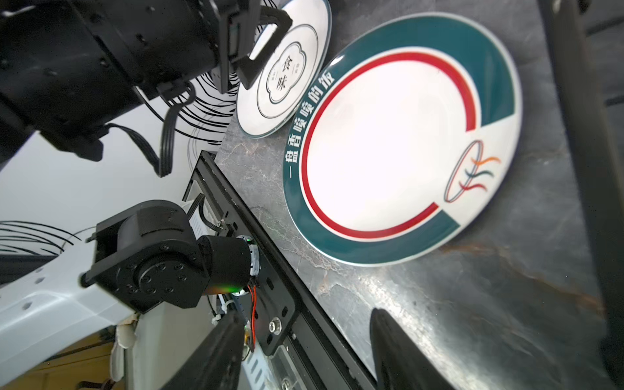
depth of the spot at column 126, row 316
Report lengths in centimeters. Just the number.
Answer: 19.0
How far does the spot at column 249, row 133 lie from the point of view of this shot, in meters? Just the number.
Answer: 0.340
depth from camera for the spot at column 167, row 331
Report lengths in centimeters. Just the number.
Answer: 43.7
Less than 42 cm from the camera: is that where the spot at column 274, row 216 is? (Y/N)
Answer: Y
